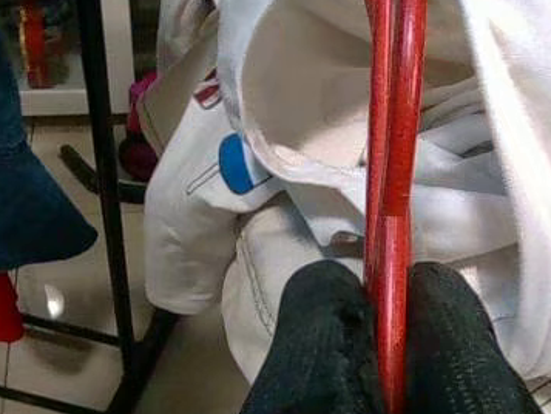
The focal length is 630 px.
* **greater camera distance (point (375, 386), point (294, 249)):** point (294, 249)
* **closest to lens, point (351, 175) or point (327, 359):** point (327, 359)
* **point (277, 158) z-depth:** 22.0cm
